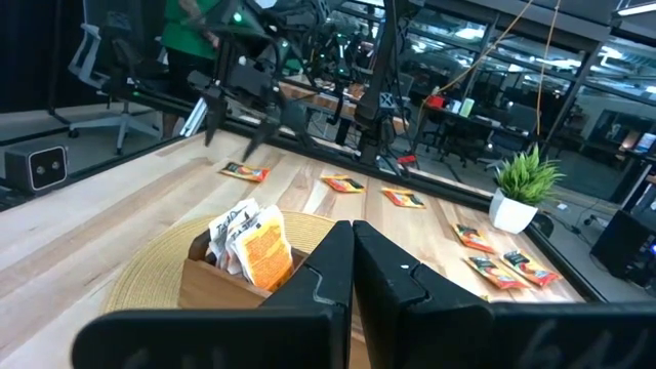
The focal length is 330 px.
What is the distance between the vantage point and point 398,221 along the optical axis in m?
0.573

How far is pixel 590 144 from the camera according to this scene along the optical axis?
4018mm

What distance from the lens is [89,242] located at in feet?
1.069

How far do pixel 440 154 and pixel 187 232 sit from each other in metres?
4.253

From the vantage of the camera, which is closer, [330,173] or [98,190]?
[98,190]

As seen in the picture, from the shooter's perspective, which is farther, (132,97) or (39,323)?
(132,97)

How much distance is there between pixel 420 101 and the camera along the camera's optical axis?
419.5cm

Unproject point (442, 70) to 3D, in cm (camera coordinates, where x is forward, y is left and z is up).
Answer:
(402.4, -140.9, 139.0)

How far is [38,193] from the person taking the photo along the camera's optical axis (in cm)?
36.2

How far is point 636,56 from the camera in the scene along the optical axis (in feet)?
12.231

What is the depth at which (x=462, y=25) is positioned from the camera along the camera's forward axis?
3850 mm

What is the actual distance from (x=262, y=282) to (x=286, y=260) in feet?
0.112

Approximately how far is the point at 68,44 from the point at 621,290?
4980mm

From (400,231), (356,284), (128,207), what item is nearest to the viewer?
(356,284)

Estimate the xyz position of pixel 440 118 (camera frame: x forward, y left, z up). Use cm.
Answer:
(417.5, -143.3, 83.4)

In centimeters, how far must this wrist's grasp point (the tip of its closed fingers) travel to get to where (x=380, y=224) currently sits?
44.7

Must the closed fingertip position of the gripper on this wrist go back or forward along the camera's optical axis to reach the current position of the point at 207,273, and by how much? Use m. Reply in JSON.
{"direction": "forward", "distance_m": 0.151}

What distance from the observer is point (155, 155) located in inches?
21.60

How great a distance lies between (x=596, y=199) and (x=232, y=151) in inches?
197.13

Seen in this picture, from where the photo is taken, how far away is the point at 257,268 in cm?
27.5

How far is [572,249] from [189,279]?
3.980m

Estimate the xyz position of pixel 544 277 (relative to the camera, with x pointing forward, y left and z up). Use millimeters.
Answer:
(521, -346, -146)

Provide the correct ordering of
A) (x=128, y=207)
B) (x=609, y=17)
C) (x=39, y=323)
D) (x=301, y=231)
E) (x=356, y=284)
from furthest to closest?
(x=609, y=17) → (x=301, y=231) → (x=128, y=207) → (x=39, y=323) → (x=356, y=284)

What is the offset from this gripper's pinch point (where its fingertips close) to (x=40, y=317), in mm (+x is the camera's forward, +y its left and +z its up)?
(136, 222, -80)

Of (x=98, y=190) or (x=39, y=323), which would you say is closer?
(x=39, y=323)

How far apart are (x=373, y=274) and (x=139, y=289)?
0.289m

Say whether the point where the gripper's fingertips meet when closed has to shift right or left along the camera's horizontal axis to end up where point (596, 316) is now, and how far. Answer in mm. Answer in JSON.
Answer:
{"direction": "right", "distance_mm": 18}
